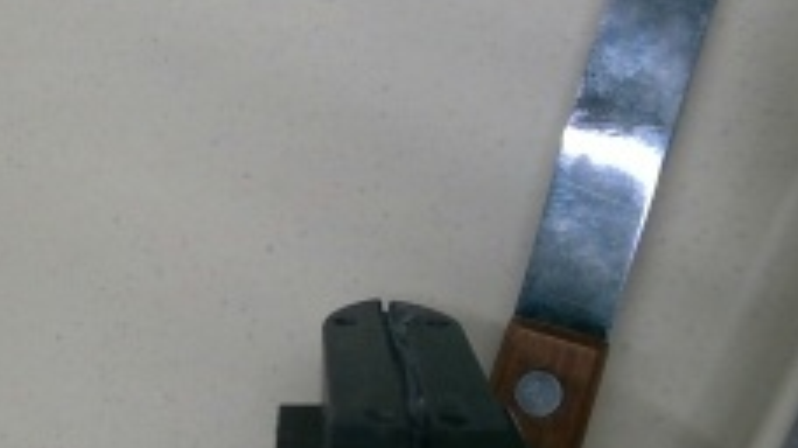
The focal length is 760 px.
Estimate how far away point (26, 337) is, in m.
0.132
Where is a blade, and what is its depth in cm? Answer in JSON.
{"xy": [607, 215], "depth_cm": 10.9}
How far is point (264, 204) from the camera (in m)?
0.124
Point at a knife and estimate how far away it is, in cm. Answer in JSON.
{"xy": [551, 295], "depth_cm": 10.9}
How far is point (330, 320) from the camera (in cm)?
9.7
